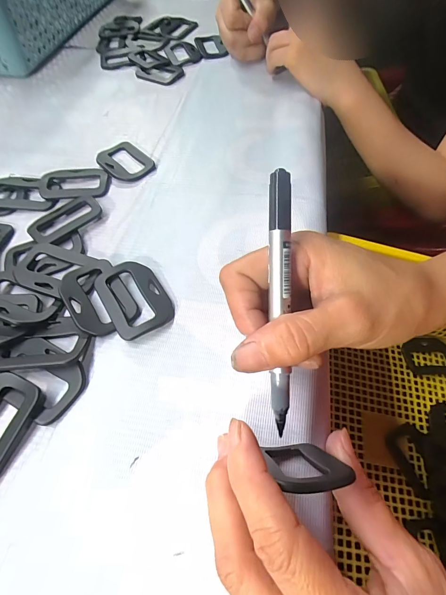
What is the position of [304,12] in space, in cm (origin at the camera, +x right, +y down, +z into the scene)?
(15.6, -54.2, 61.3)

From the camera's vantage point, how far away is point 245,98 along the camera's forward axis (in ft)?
1.203

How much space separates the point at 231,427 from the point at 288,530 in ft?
0.127

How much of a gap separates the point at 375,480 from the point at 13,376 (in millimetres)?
312

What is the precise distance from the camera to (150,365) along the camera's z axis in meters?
0.210

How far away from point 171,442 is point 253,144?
0.281 m

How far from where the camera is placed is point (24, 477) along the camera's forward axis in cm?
18.0

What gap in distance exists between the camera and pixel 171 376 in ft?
0.674

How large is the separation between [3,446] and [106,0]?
69.7cm

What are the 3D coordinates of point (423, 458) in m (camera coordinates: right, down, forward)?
(0.194, 0.156, 0.312)

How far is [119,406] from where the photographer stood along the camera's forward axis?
19.8 cm

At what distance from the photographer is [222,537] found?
11.8 cm

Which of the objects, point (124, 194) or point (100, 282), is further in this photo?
point (124, 194)

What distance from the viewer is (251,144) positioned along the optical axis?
32.2 cm

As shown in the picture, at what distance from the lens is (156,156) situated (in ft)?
1.078

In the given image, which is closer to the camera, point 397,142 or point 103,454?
point 103,454

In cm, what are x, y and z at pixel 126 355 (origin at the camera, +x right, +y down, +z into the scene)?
(-6.4, 3.9, 21.4)

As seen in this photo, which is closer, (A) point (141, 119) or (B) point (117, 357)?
(B) point (117, 357)

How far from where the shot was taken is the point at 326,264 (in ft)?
0.496

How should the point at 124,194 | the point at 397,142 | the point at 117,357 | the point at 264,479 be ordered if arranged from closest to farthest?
the point at 264,479
the point at 117,357
the point at 124,194
the point at 397,142

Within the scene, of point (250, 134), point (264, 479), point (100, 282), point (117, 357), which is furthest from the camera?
point (250, 134)

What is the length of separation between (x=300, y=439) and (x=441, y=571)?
0.074 metres

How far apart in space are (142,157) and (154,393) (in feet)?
0.780
